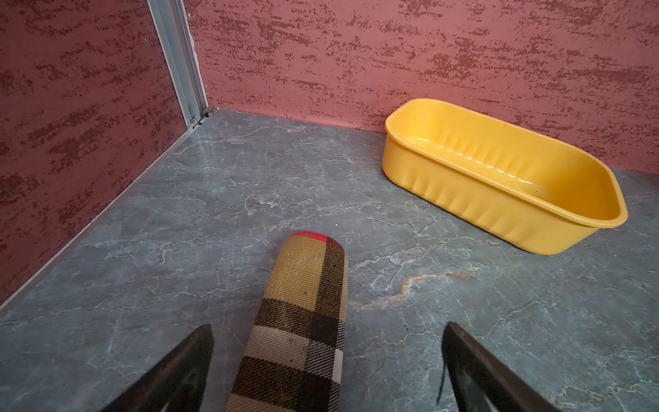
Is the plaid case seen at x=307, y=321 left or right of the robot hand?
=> left
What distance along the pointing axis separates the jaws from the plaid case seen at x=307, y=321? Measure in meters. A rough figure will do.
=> 0.04 m
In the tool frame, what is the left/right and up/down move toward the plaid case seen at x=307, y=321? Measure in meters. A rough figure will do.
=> 0.01 m left, 0.04 m down
